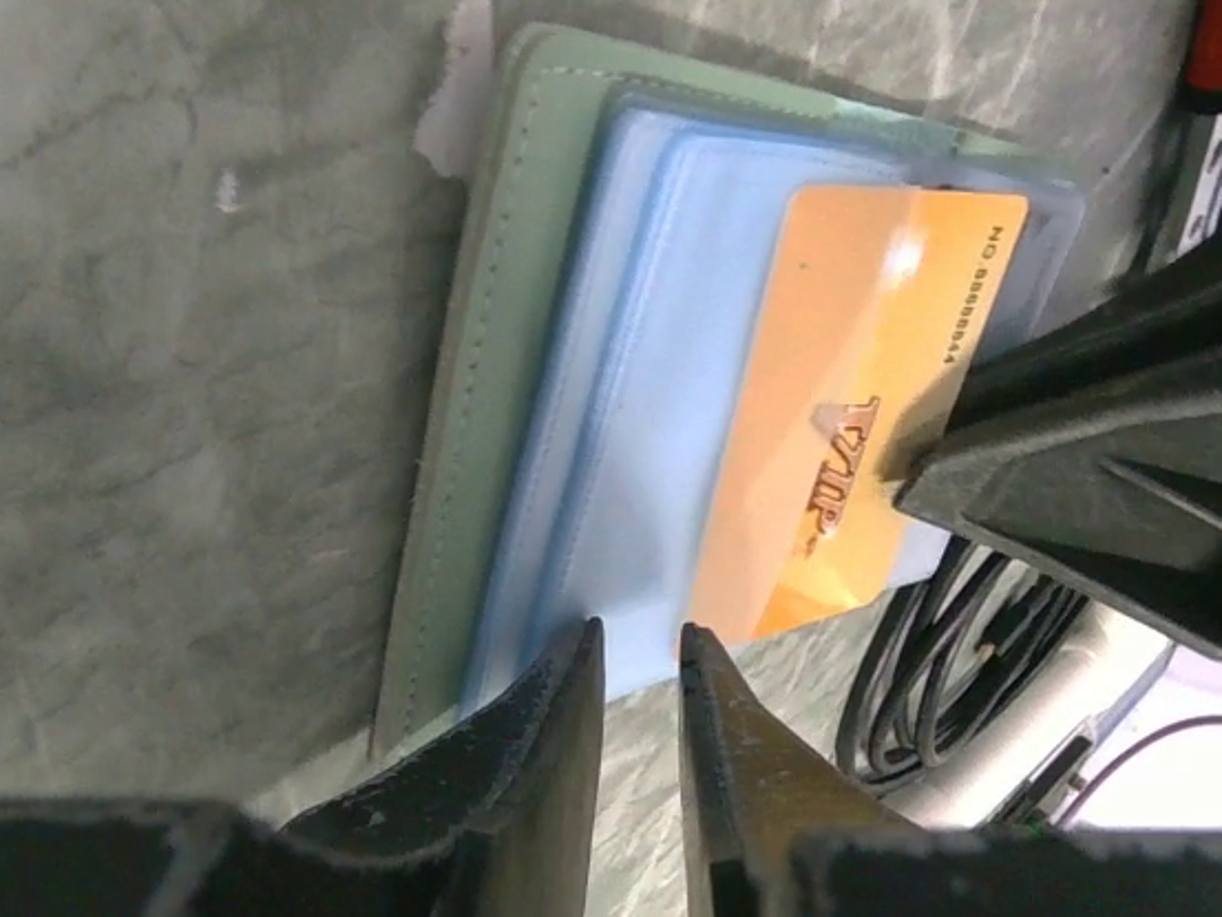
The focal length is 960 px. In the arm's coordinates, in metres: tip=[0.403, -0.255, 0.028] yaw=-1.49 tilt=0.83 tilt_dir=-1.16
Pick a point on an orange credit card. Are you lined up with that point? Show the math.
Orange credit card: pixel (891, 257)
Spot straight below the gripper: (620, 628)
Gap right in the picture: about 0.057 m
Gap up in the picture: about 0.047 m
Picture right, in the arm's axes = (cos(yaw), sin(yaw)) = (cos(-1.49), sin(-1.49)) = (0.081, -0.997)
Picture up, in the arm's axes = (-sin(yaw), cos(yaw)) = (0.997, 0.081)
Move = gap right * picture right + gap up * picture up = 0.057 * (0.081, -0.997) + 0.047 * (0.997, 0.081) = (0.051, -0.053) m
Target = tip + move = (0.403, -0.255) + (0.051, -0.053) = (0.454, -0.308) m
Distance to move = sqrt(0.051^2 + (-0.053)^2) = 0.074 m
Lined up (within 0.02 m)? 0.074 >= 0.02, so no
